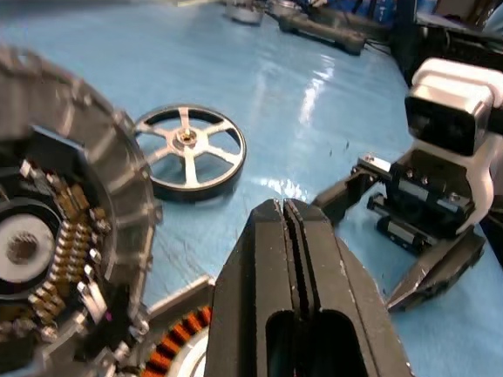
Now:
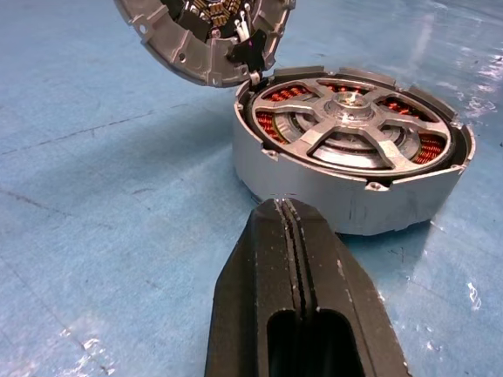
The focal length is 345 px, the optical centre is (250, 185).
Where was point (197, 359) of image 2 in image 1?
out of view
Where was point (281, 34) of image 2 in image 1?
[148, 267]
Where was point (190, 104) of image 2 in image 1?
hidden
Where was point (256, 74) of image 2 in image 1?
[123, 347]
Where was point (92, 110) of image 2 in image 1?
out of view
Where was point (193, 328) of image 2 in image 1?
out of view
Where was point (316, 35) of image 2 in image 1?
hidden
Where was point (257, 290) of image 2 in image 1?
on the gripper
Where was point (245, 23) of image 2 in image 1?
[95, 285]
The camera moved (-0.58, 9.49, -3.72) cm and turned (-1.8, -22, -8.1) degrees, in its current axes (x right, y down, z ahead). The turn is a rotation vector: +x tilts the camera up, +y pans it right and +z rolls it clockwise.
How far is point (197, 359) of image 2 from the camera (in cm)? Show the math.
In image 1: out of view, so can't triangulate
Depth ≈ 9.2 cm
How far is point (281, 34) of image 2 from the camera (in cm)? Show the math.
In image 1: (148, 267)
Lens distortion: small
Without the rotation = (148, 267) rotated by (1.8, 22, 8.1) degrees = (274, 247)
Shift in y = 247 - 34 = 213 px
Pixels from centre = 247 - 185 = 62 px
Depth = (focal length × move down - pixels from centre × move ahead) / shift = (345 × 9.49 - 62 × (-3.72)) / 213 = (3274.05 - (-230.64)) / 213 = 3504.69 / 213 = 16.5 cm
